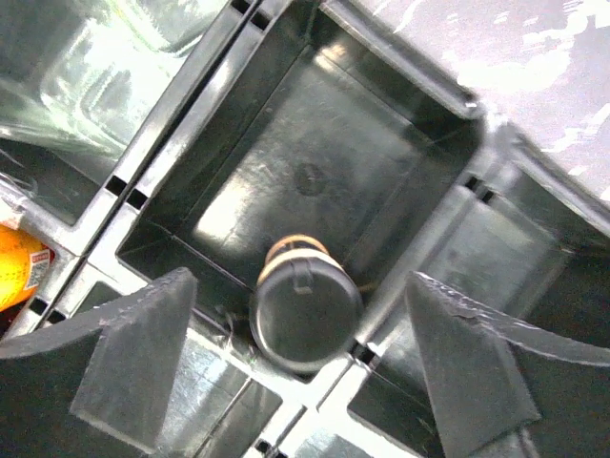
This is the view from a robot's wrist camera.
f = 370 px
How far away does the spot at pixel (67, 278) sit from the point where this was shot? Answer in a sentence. In camera coordinates, the spot at pixel (67, 278) has a depth of 16.0 centimeters.
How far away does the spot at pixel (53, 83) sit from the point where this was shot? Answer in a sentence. In camera coordinates, the spot at pixel (53, 83) has a depth of 18.0 centimeters.
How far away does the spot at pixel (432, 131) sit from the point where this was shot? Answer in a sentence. In camera coordinates, the spot at pixel (432, 131) has a depth of 22.2 centimeters.
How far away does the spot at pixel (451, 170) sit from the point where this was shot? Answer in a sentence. In camera coordinates, the spot at pixel (451, 170) has a depth of 17.5 centimeters.
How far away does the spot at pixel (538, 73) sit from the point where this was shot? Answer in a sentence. In camera coordinates, the spot at pixel (538, 73) has a depth of 23.2 centimeters.
